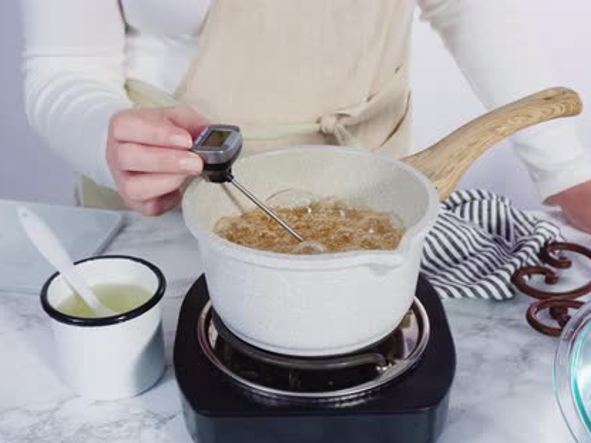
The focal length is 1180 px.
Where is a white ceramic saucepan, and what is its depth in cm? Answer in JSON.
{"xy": [353, 277], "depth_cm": 74.4}
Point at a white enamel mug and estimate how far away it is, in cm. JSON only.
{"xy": [108, 336], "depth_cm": 81.9}
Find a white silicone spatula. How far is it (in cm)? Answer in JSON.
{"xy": [59, 258], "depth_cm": 84.6}
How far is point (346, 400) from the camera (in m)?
0.777
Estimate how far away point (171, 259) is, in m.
1.016
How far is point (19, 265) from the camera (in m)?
1.009
